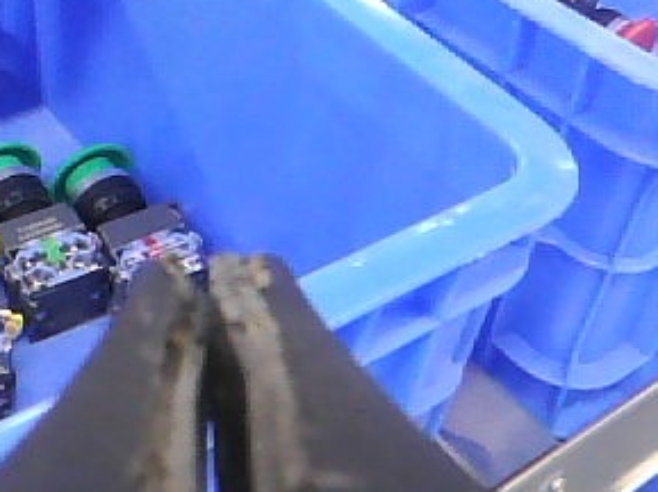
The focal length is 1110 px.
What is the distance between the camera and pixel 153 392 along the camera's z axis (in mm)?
87

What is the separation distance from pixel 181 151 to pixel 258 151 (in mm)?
55

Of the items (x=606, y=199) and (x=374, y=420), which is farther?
(x=606, y=199)

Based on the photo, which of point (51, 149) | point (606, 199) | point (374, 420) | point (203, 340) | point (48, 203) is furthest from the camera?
point (51, 149)

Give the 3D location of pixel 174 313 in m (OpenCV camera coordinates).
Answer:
(-0.014, 0.006, 0.104)

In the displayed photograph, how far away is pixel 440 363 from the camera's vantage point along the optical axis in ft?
1.046

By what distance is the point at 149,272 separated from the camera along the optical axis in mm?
113

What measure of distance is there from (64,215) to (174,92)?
66mm

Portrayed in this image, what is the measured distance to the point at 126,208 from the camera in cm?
44.8

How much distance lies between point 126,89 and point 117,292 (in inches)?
3.43

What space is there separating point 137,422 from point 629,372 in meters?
0.383

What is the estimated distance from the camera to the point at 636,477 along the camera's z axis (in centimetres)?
42.4

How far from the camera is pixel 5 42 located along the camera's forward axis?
534 millimetres

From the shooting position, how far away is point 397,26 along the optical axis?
33.2 centimetres

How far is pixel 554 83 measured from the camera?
1.184 ft

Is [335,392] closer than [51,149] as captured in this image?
Yes

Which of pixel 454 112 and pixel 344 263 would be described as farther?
pixel 454 112

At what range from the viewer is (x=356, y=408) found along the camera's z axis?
0.085 m

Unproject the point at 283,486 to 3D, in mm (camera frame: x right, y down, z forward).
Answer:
(-3, 15, 76)

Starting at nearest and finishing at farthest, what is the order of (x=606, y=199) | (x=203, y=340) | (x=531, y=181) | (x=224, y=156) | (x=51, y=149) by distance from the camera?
(x=203, y=340), (x=531, y=181), (x=606, y=199), (x=224, y=156), (x=51, y=149)

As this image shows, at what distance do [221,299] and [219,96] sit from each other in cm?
30.3

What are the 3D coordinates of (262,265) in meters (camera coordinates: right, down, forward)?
(-0.007, 0.002, 0.115)
